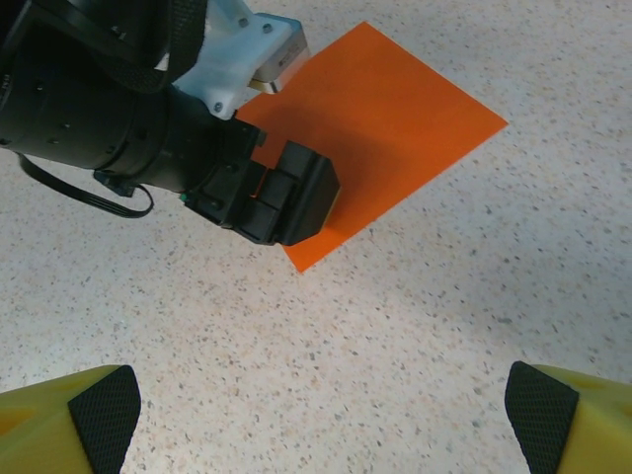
1. Estimate how far the spot at <388, 138> lies from the spot at <241, 34> in the physical scene. (Unit: cm) Return JSON.
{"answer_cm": 13.8}
2. camera to the spot at <324, 110> distance pls
(Unit: cm) Return JSON.
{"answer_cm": 34.5}
3. Is the spot at <489, 260> more distant from the camera than 10cm? Return JSON.
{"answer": true}
4. the spot at <375, 35> vs the spot at <241, 34>, which is further away
Return JSON.
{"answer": "spot at <375, 35>"}
5. Check: the spot at <533, 268> nearer than 20cm to camera? Return JSON.
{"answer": false}
6. How far is it from the spot at <396, 442> over to the spot at <489, 260> (cm)? Return JSON.
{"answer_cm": 12.5}
7. For this image, determine the depth of the spot at <396, 442>. (Unit: cm) Return JSON.
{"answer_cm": 21.8}
